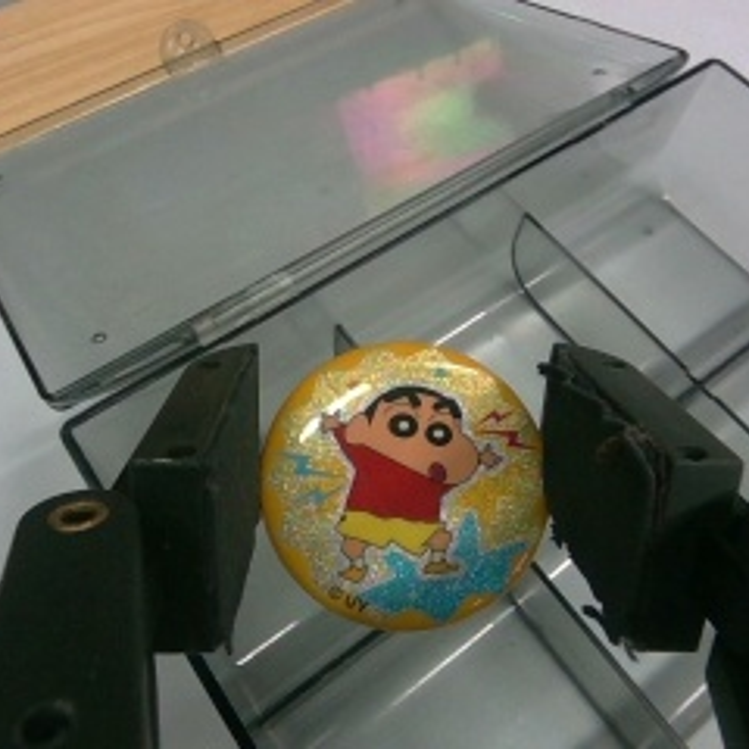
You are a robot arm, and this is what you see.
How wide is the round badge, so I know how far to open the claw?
Somewhere near 37mm.

